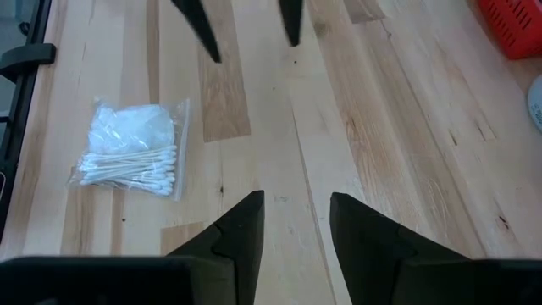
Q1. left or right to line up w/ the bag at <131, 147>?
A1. left

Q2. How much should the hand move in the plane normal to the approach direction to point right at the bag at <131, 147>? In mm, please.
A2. You'd move 132 mm left and 23 mm down.

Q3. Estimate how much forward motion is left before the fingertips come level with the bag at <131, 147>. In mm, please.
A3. About 129 mm along the axis.

